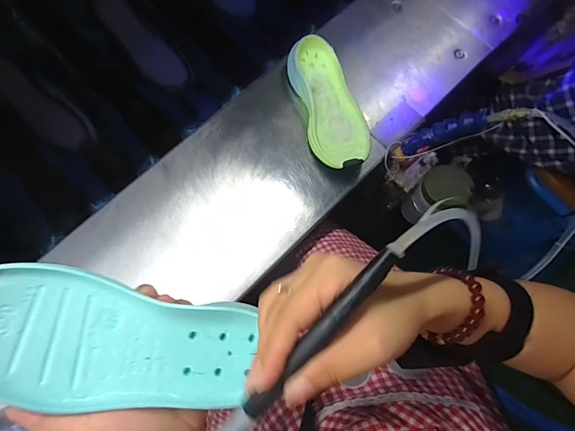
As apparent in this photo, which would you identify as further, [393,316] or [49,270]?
[49,270]

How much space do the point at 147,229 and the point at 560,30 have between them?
3.341 ft

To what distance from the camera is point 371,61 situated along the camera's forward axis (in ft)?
2.03

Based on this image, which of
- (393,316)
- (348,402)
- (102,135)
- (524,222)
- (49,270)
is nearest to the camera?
(393,316)

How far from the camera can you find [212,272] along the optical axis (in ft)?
1.66

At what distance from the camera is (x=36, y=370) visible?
0.22 metres

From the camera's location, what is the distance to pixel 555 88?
29.03 inches

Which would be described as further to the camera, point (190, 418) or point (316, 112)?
point (316, 112)

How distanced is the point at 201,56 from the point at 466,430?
0.68 meters

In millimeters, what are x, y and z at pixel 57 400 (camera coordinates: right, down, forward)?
(-145, 116, 215)

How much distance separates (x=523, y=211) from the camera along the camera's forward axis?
1.09 m

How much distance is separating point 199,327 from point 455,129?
39.8 centimetres

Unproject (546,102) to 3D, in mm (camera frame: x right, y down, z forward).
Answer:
(519, -226, 744)

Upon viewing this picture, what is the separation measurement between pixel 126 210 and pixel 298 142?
28.2cm

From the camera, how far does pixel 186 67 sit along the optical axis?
0.64 m

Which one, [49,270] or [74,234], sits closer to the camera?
[49,270]

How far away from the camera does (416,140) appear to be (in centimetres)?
52.1

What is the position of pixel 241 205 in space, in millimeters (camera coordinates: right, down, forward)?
(-70, -15, 528)

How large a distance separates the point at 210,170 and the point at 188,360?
13.21 inches

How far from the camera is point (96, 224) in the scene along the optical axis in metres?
0.51

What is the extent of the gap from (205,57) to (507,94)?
2.225ft

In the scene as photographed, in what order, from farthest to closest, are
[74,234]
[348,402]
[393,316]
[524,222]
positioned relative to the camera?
[524,222]
[74,234]
[348,402]
[393,316]

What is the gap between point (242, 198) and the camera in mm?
531
